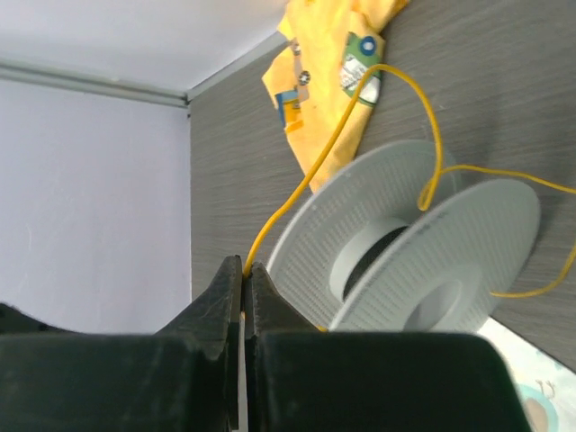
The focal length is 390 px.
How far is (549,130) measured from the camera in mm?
311

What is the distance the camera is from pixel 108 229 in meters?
0.788

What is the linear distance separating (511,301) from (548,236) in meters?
0.060

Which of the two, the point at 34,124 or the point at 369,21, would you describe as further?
the point at 34,124

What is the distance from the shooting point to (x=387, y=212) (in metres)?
0.288

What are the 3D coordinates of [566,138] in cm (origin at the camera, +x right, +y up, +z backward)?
(20.3, 5.7, -30.3)

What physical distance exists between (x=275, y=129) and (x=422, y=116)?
0.790 feet

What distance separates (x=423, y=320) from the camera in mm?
282

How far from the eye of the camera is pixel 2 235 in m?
0.668

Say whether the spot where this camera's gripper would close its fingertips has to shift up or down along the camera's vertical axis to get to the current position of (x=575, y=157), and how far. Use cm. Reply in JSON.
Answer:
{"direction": "up", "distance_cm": 6.2}

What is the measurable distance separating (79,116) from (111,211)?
0.659 ft

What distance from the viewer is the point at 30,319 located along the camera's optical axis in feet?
0.877

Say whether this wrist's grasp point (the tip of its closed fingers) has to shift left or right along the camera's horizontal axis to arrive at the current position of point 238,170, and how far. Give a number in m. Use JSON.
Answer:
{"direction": "left", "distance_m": 0.070}

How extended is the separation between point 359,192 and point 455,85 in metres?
0.178

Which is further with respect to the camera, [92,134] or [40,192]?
[92,134]

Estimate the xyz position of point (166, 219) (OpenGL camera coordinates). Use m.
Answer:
(-0.279, -0.007, -0.867)

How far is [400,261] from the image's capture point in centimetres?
20.9

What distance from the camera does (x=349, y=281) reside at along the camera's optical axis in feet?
0.915

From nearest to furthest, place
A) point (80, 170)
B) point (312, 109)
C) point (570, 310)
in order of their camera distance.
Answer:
point (570, 310)
point (312, 109)
point (80, 170)

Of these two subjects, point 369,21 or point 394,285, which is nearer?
point 394,285

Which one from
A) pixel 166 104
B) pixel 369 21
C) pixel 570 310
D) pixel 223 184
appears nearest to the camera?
pixel 570 310

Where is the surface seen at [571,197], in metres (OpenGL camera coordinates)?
(0.205, 0.013, -0.301)

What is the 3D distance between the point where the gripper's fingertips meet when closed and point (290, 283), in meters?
0.127

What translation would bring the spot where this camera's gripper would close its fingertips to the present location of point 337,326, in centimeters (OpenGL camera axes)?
(4.3, -3.8, -5.9)

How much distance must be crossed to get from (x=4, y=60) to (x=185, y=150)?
383 mm

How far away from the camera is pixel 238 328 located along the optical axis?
0.081 meters

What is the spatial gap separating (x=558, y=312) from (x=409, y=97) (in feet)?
0.752
